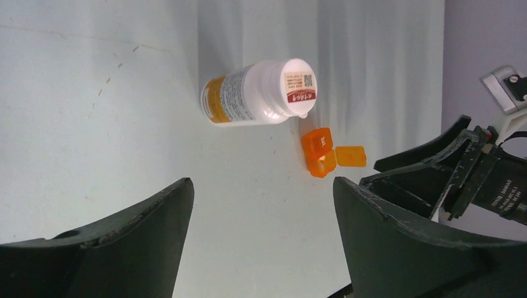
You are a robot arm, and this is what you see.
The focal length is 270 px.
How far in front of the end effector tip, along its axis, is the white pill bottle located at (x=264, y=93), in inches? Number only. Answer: 2.7
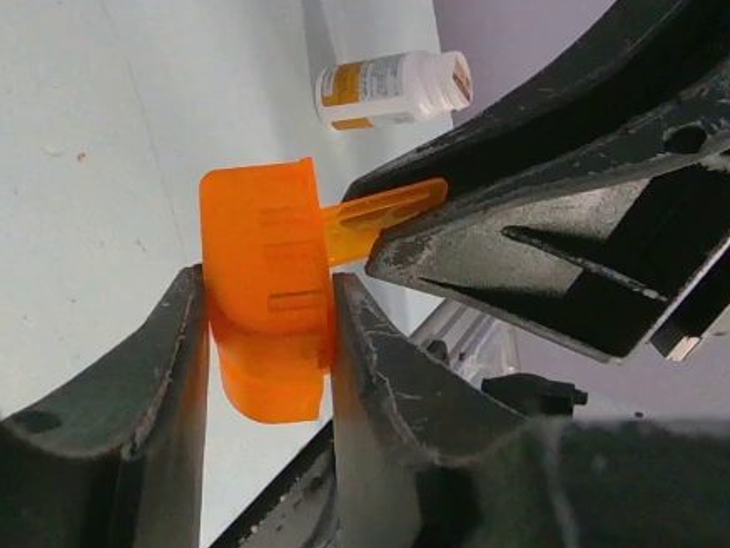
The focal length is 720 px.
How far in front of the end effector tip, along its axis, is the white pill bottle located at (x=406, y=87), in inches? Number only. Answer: 11.6
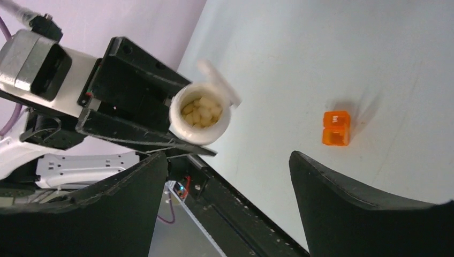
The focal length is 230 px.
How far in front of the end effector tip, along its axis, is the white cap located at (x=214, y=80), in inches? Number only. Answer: 1.9
